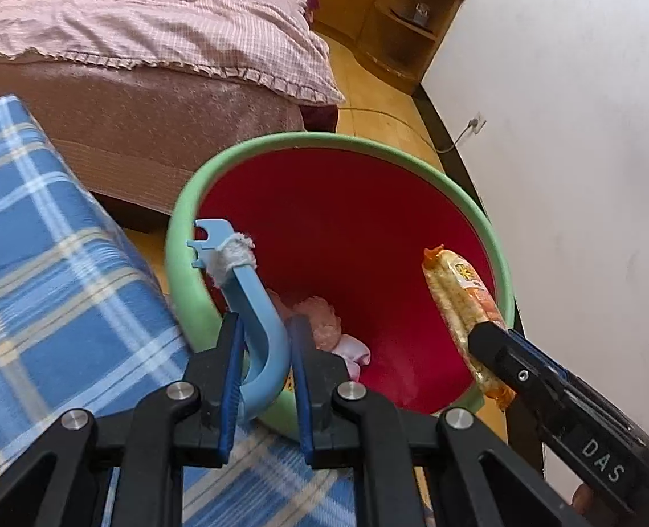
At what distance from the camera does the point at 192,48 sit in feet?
1.644

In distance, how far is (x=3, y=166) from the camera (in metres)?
0.172

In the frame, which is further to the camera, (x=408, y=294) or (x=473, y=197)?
(x=473, y=197)

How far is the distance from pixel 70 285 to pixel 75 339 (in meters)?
0.033

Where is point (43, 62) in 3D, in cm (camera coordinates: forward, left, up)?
(42.0, 52.2, 37.8)

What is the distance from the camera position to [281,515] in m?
0.134

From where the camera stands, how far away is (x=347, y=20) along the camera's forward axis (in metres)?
2.182

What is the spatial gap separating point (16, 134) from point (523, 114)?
1498mm

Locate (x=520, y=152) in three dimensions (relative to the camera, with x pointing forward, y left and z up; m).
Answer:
(1.152, -0.772, 0.400)

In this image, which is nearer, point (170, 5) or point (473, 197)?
point (170, 5)

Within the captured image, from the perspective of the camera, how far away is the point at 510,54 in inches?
47.62

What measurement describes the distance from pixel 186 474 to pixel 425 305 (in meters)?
0.263

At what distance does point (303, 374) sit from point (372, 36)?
259.3 centimetres

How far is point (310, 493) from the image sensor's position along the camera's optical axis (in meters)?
0.145

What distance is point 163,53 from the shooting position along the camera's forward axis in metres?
0.485

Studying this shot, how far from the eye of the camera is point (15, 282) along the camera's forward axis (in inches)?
5.49

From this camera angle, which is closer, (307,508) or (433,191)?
(307,508)

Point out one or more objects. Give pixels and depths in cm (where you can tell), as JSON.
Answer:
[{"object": "bin", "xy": [190, 211]}, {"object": "pink cover", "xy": [93, 12], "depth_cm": 45.9}]
